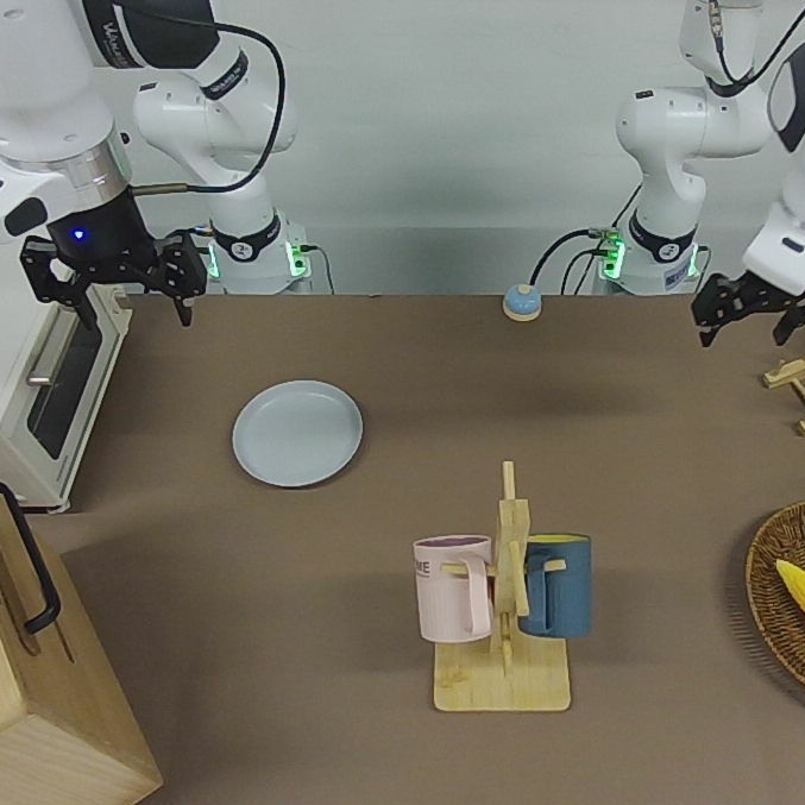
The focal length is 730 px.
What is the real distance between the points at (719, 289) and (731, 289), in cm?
1.6
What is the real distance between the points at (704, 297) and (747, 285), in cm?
4.6
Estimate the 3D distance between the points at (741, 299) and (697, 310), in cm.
5.1
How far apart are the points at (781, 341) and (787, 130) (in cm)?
27.0
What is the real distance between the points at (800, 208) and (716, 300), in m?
0.137
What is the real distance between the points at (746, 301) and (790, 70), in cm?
22.7
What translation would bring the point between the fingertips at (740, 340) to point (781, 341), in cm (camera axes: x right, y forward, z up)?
4.6, -0.9, -0.3
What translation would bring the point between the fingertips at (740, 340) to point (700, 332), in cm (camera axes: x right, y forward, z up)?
-5.4, -2.3, 0.7
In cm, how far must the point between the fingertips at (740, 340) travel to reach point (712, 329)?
6.1
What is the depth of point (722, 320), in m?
0.813
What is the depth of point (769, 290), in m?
0.753
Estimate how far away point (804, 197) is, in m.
0.662
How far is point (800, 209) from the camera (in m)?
0.668
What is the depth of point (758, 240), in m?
0.684
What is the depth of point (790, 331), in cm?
84.4
